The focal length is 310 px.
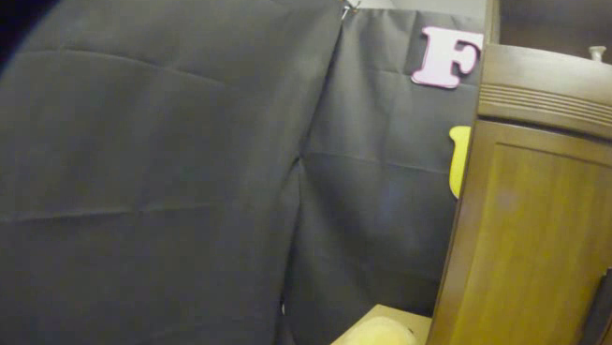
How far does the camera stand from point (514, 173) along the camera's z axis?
29.8 centimetres

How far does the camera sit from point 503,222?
0.979ft

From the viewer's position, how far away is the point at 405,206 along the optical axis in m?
1.020

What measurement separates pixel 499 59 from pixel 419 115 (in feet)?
2.415

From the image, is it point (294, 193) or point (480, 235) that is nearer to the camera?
point (480, 235)

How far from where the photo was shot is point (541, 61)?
28.2 centimetres

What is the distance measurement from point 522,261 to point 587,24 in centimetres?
78.4

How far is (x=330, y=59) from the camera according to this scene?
1.208m

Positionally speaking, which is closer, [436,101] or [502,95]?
[502,95]

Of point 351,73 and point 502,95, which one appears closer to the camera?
point 502,95

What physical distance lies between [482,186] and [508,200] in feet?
0.129

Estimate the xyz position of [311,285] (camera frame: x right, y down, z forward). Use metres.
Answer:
(0.002, 0.517, 1.154)

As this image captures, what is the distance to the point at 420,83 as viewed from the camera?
3.438 feet

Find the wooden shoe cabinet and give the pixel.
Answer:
(554, 256)

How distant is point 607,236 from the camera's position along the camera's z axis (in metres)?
0.213

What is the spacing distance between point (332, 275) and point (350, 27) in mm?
1194

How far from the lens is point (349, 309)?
1072 millimetres

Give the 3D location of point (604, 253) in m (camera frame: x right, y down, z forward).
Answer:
(0.352, 0.098, 0.213)
